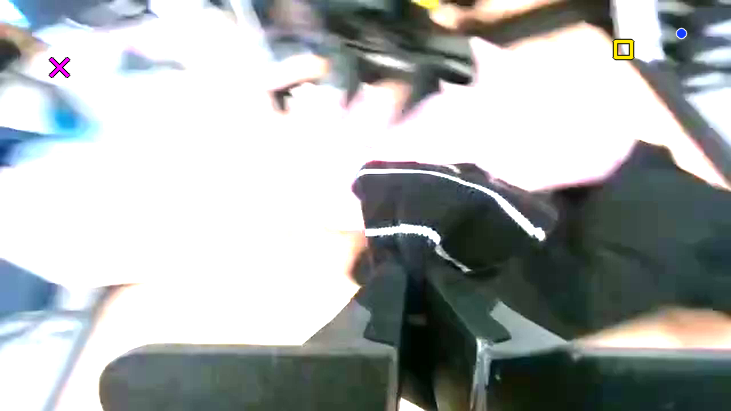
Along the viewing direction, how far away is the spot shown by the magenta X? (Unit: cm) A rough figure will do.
approximately 54 centimeters
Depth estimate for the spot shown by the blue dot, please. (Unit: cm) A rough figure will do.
approximately 51 centimeters
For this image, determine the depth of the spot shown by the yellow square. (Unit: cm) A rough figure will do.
approximately 48 centimeters
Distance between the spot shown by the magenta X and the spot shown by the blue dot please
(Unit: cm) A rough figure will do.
approximately 90 centimeters
